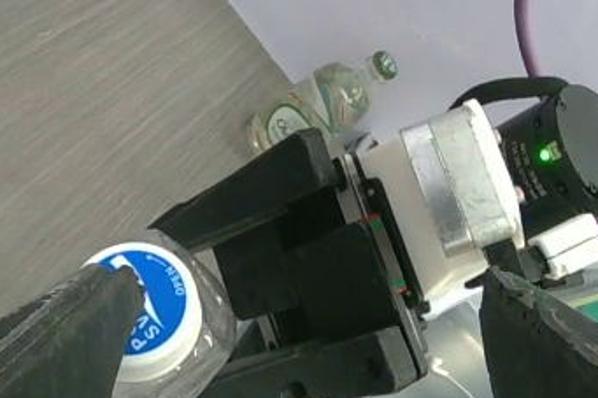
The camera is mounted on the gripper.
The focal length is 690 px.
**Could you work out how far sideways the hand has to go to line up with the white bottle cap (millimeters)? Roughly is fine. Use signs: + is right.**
-31

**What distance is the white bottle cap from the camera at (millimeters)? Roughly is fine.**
152

